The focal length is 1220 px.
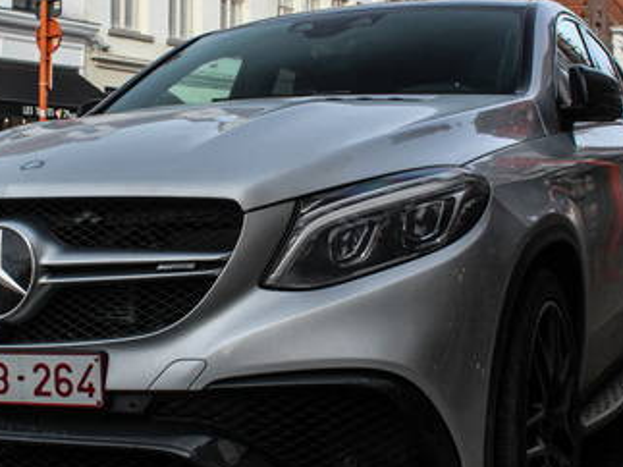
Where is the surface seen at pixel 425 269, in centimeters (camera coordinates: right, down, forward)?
(23, 7, 254)

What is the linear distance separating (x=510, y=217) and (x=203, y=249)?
2.41 feet

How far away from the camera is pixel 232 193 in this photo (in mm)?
2572

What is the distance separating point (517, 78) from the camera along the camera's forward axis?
12.3ft

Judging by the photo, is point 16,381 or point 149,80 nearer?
point 16,381

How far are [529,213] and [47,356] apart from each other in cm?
119

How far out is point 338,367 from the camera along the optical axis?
2.47m

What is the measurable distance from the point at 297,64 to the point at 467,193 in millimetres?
1572

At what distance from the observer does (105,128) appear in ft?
10.5

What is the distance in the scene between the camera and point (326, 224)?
258 cm

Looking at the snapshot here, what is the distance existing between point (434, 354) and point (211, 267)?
0.50 meters

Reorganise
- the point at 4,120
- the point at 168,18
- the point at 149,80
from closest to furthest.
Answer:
the point at 149,80
the point at 4,120
the point at 168,18

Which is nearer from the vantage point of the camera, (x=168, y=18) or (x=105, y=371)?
(x=105, y=371)

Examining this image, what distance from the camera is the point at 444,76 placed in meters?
3.87

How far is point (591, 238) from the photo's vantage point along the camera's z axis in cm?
357

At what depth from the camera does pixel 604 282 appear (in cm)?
377

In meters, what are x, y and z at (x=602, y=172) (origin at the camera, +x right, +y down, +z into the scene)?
(0.92, -0.19, 3.90)

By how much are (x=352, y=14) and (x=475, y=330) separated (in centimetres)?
209

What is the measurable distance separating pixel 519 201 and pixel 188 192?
827mm

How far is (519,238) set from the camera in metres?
2.84

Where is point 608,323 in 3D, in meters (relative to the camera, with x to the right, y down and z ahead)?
(0.92, 0.28, 3.85)

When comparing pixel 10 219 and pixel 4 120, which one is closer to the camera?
pixel 10 219

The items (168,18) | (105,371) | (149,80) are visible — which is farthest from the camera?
(168,18)
